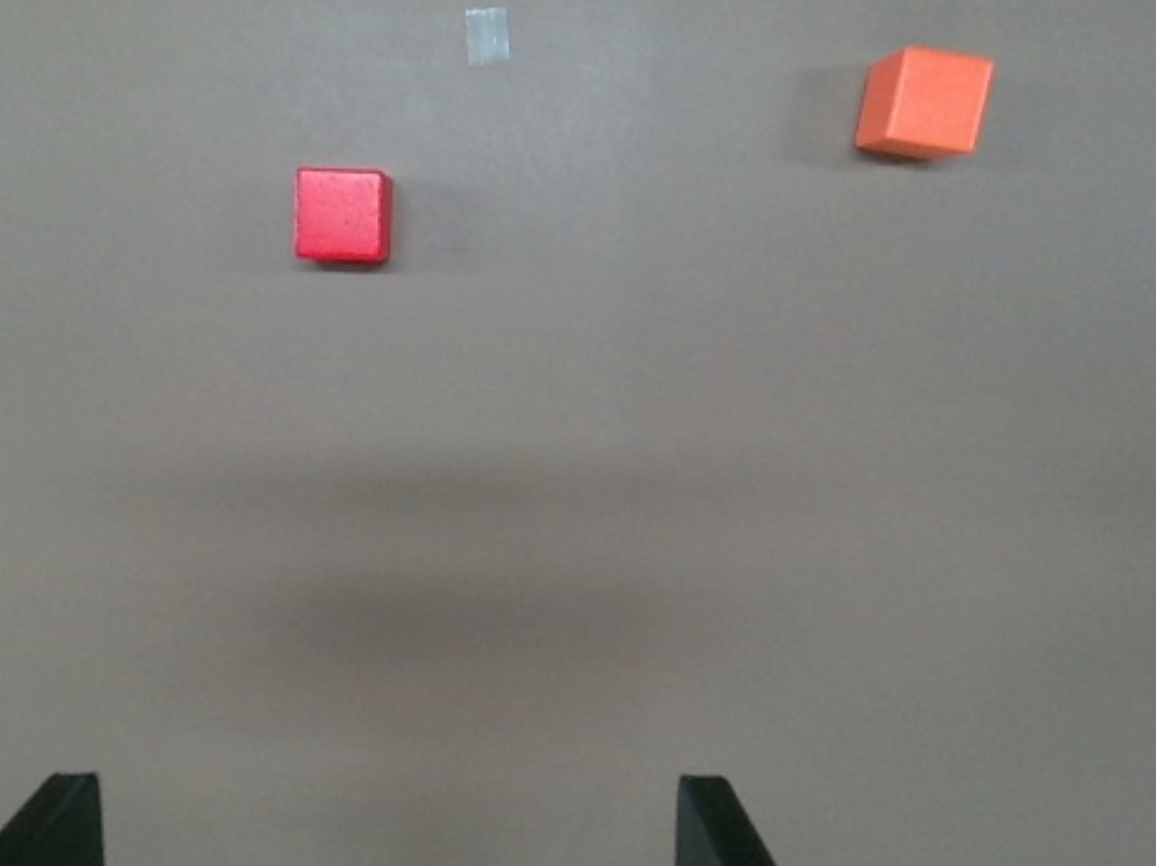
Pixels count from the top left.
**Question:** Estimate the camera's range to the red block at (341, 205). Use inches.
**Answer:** 21.1 in

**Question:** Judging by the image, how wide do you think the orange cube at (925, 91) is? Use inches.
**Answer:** 2.5 in

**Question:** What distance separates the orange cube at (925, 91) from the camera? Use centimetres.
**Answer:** 51.5 cm

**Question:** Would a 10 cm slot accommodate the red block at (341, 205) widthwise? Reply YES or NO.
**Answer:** YES

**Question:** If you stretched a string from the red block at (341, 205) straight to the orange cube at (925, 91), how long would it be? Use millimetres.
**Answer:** 318 mm

